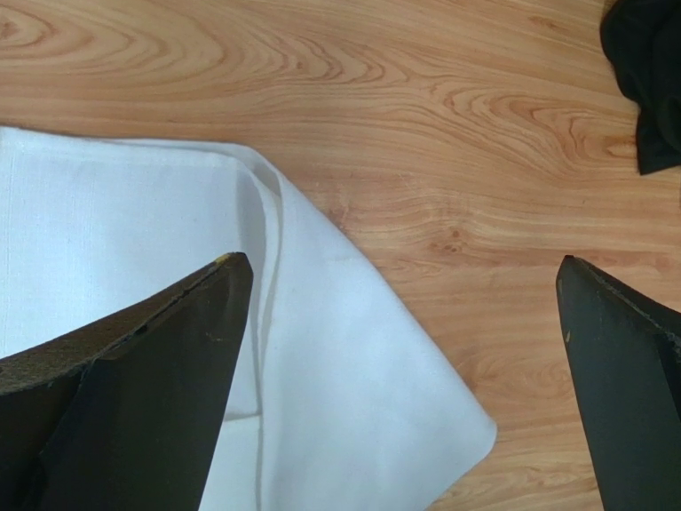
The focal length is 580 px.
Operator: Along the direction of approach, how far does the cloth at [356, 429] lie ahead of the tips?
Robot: Looks like 48 mm.
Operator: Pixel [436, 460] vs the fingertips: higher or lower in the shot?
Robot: In the shot, pixel [436, 460] appears lower than the fingertips.
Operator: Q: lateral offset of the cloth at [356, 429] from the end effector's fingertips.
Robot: That's 33 mm left.
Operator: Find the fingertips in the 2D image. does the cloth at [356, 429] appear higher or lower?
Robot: The cloth at [356, 429] is lower in the 2D image.
